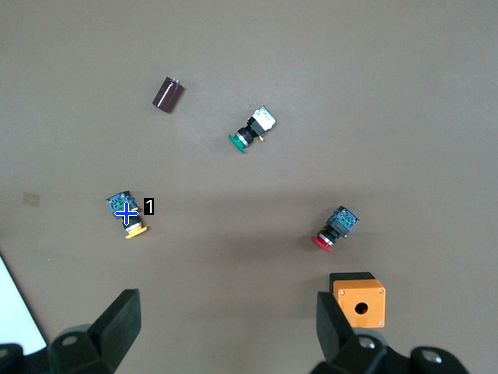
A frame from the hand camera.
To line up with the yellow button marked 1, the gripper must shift left.
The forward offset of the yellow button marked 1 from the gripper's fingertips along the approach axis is 35.2 cm.
